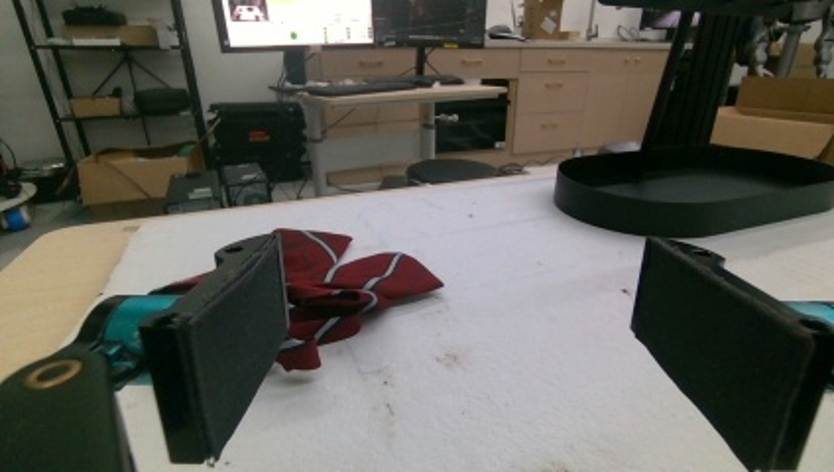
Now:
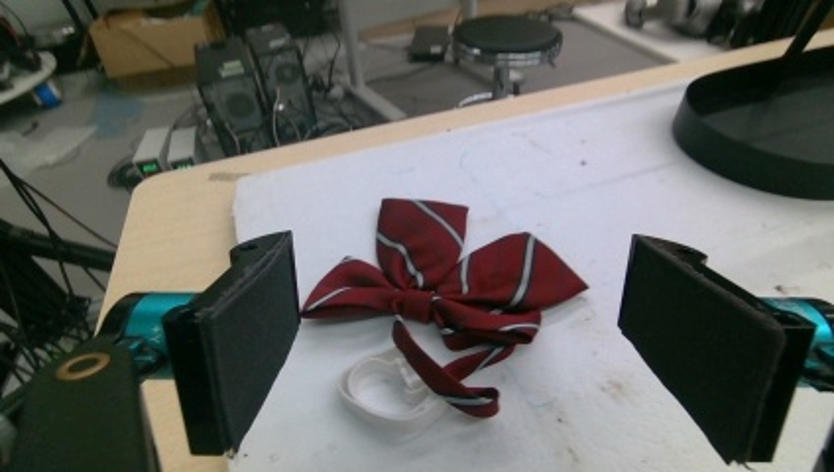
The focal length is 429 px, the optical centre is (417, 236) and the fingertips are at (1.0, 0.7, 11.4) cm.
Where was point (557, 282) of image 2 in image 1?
[413, 279]
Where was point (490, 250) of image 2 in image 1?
[360, 262]
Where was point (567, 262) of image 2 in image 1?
[429, 268]
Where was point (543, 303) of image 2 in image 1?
[395, 294]
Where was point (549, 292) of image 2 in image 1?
[403, 286]
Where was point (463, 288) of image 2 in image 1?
[323, 285]
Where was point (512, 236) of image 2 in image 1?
[384, 254]
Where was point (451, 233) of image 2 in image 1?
[327, 251]
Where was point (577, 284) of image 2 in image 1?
[433, 282]
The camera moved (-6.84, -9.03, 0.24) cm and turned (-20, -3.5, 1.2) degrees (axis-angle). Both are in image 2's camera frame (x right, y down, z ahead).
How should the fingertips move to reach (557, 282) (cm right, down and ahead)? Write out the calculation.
Same point in image 1: (413, 279)
Lens distortion: small
With the camera's turn undone = (413, 279) rotated by (20, 3.5, -1.2) degrees = (439, 127)
Disparity in y = 127 - 282 = -155 px
Pixels from centre = 127 - 236 = -109 px
Depth = (focal length * move down - pixels from centre * move ahead) / disparity = (429 * (-9.03) - (-109) * 0.24) / (-155) = (-3873.87 - (-26.16)) / (-155) = -3847.71 / (-155) = 24.8 cm
Right of the camera = (x - centre x) * depth / focal length = (557 - 417) * 24.8 / 429 = 8.1 cm
Down from the camera = (y - centre y) * depth / focal length = (282 - 236) * 24.8 / 429 = 2.7 cm
From the fingertips = (right, down, depth) - fingertips = (8.1, 2.7, 24.8) - (1.0, 0.7, 11.4) = (7.1, 2.0, 13.4) cm
Between the fingers? no
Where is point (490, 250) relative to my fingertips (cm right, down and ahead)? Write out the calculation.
Same point in image 1: (360, 262)
Lens distortion: small
With the camera's turn undone = (360, 262) rotated by (20, 3.5, -1.2) degrees = (384, 110)
Disparity in y = 110 - 250 = -140 px
Pixels from centre = 110 - 236 = -126 px
Depth = (focal length * move down - pixels from centre * move ahead) / disparity = (429 * (-9.03) - (-126) * 0.24) / (-140) = (-3873.87 - (-30.24)) / (-140) = -3843.63 / (-140) = 27.5 cm
Right of the camera = (x - centre x) * depth / focal length = (490 - 417) * 27.5 / 429 = 4.7 cm
Down from the camera = (y - centre y) * depth / focal length = (250 - 236) * 27.5 / 429 = 0.9 cm
From the fingertips = (right, down, depth) - fingertips = (4.7, 0.9, 27.5) - (1.0, 0.7, 11.4) = (3.7, 0.2, 16.1) cm
Between the fingers? no
